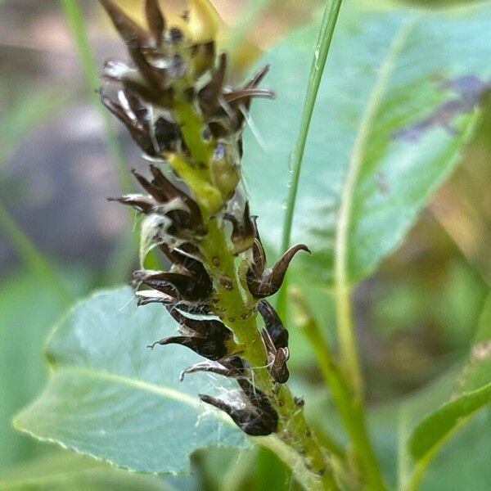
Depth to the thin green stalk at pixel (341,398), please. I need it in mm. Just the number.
107
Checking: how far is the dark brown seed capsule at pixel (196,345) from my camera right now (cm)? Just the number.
7.9
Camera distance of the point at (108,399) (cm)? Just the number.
10.6
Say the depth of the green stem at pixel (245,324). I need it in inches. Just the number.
3.1
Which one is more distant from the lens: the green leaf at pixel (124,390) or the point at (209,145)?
green leaf at pixel (124,390)
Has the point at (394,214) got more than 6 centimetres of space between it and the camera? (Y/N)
Y.
